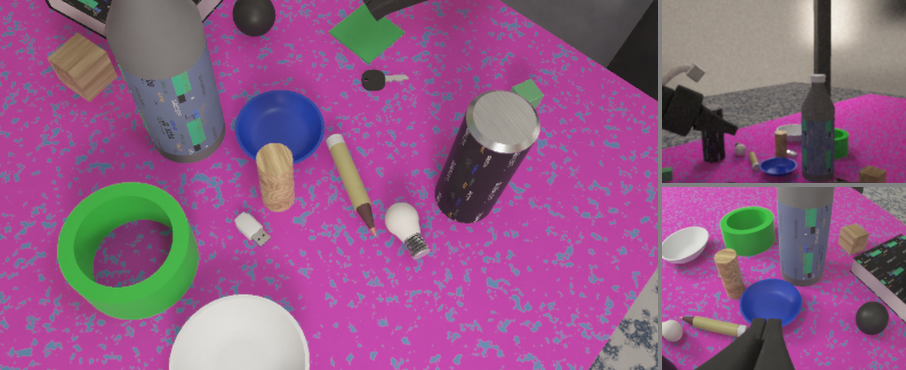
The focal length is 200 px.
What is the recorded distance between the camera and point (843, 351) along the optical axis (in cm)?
21.8

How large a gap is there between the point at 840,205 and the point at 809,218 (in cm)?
31.9

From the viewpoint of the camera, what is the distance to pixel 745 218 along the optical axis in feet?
1.25

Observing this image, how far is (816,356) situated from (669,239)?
0.34 meters

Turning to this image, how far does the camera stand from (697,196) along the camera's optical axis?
0.56 meters

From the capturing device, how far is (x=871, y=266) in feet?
0.90

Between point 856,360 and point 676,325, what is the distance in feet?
0.74

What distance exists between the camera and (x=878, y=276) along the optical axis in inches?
10.20

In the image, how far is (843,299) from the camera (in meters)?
0.27

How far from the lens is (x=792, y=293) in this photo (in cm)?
26.9

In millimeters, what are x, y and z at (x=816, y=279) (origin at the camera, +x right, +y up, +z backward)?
(48, -2, -288)

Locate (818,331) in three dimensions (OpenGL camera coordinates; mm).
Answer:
(43, -68, -240)

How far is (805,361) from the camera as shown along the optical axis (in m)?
0.21

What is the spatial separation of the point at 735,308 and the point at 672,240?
0.22 meters

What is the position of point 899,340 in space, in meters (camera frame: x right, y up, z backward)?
(0.148, -0.085, -0.219)

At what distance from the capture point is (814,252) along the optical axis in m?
0.24
